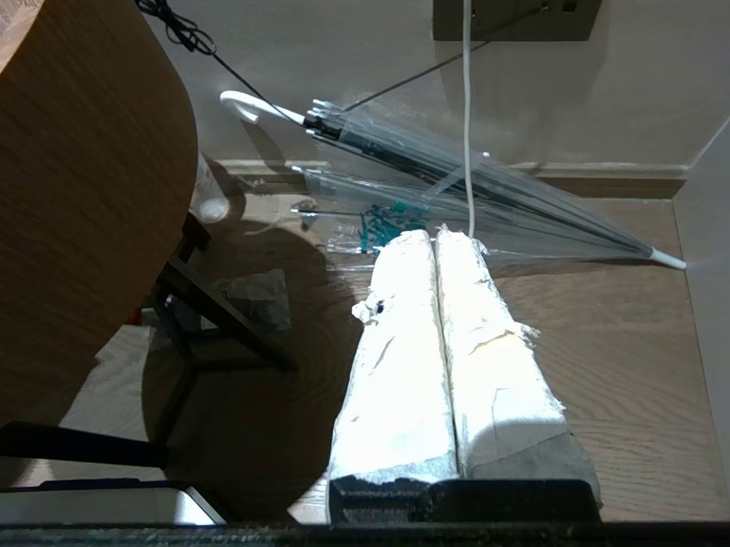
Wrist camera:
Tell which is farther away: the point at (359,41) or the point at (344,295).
point at (344,295)
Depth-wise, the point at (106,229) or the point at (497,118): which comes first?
point at (106,229)
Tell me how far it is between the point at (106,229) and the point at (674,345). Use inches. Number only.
29.3
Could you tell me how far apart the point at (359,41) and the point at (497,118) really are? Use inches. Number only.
8.8
